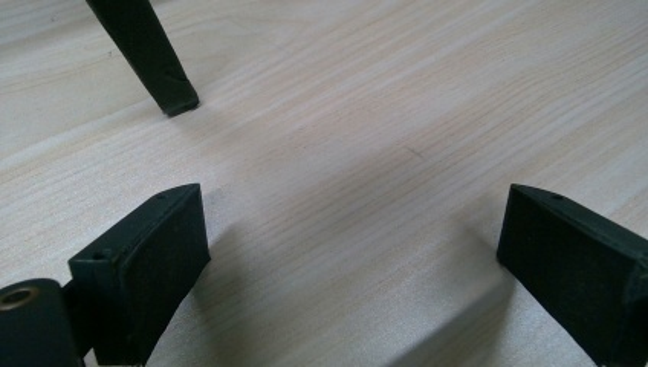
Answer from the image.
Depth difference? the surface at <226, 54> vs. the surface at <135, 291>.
4.1 in

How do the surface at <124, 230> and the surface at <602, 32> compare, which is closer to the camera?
The surface at <124, 230>

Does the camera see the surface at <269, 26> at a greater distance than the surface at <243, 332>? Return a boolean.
True

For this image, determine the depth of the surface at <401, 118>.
6.1 in

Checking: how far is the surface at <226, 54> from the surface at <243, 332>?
5.3 in

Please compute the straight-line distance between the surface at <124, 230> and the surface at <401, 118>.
4.8 in

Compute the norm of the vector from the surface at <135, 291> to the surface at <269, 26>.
6.3 in

